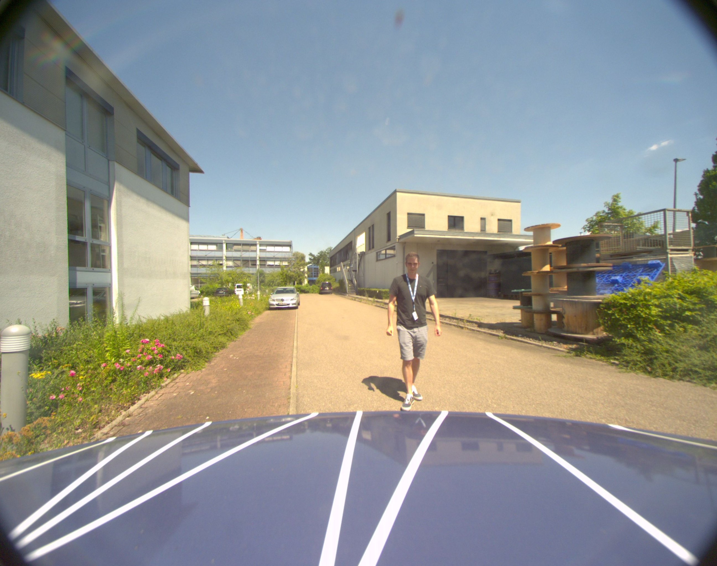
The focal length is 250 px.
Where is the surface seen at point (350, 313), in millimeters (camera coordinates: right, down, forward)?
(-499, 1533, 13810)

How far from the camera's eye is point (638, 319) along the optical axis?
4213 mm

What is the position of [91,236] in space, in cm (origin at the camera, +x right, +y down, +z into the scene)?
(-955, -177, 896)

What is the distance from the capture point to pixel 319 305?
19867 mm

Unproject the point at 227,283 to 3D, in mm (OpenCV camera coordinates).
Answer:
(-20441, -286, 38755)

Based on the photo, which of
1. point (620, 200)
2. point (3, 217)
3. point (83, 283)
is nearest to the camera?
point (3, 217)

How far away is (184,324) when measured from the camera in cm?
622

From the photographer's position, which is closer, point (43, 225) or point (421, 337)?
point (421, 337)

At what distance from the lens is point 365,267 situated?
101 feet

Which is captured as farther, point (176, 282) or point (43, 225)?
point (176, 282)

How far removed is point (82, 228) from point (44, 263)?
195cm

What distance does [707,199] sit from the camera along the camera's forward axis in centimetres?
1300

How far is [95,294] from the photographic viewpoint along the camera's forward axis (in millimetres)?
9347

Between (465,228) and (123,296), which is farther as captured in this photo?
(465,228)

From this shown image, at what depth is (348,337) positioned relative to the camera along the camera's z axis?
7738mm

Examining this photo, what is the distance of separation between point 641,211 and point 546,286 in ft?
70.2

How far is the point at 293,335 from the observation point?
317 inches

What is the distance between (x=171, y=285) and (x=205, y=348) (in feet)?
34.3

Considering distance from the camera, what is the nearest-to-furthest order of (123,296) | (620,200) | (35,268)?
(35,268) < (123,296) < (620,200)

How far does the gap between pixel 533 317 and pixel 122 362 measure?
844 centimetres

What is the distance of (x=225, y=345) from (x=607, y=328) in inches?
317

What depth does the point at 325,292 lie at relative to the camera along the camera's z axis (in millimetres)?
37309

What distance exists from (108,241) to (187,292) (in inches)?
236
